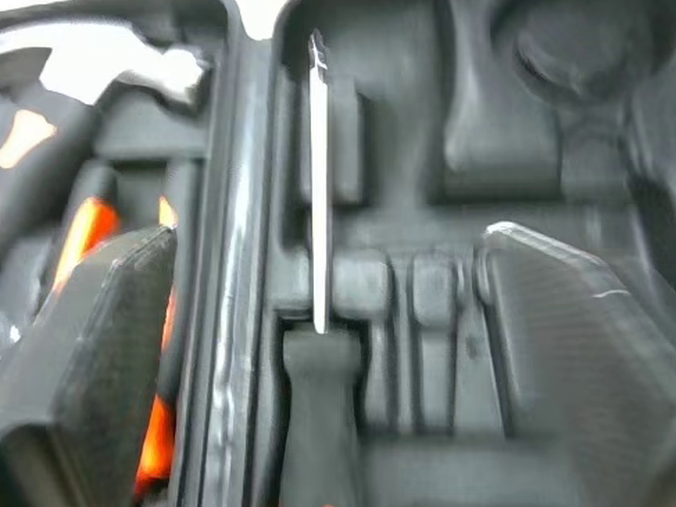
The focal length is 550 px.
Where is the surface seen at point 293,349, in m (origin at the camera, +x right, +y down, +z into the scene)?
(-0.013, 0.028, 0.160)

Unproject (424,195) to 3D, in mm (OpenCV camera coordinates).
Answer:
(28, -19, 180)

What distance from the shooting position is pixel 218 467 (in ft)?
0.49

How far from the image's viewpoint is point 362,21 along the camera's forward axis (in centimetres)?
19.9

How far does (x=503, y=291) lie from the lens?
4.17 inches

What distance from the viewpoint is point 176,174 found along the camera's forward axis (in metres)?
0.19

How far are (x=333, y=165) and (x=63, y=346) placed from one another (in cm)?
13.0

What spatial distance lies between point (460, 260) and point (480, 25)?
84 millimetres

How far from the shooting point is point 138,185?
193 mm

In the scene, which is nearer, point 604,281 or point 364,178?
point 604,281

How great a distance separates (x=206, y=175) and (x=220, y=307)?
0.154 ft

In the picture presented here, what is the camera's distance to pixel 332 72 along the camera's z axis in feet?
0.64

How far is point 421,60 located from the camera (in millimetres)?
192

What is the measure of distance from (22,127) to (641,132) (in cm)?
21.4

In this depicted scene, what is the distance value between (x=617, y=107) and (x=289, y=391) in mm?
135

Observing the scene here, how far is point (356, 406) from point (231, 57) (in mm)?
129

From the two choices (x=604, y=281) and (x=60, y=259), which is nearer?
(x=604, y=281)

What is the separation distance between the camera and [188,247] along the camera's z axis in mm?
175

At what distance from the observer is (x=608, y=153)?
0.563 feet

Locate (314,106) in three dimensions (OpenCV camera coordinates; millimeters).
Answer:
(-8, -52, 188)
